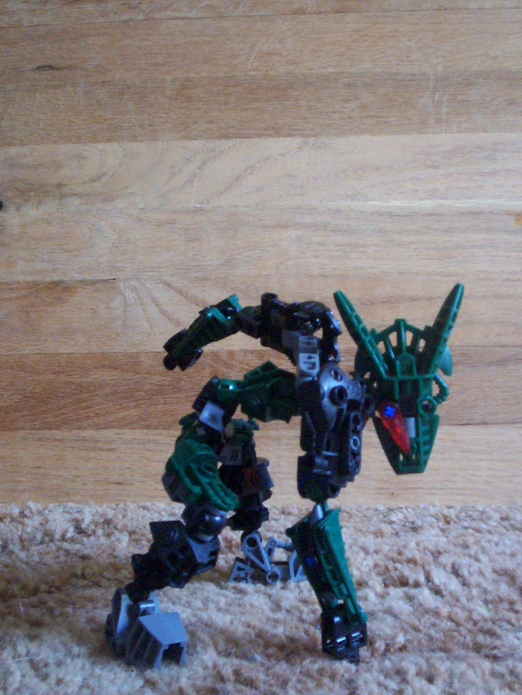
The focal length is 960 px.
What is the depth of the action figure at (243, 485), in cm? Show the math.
Opposite edges: (236, 295), (156, 666)
Physical span: about 17.3 cm
Apparent span = sqrt((236 - 156)^2 + (666 - 295)^2) = 380 px
Depth = focal length * physical span / apparent span = 960 * 17.3 / 380 = 43.7 cm
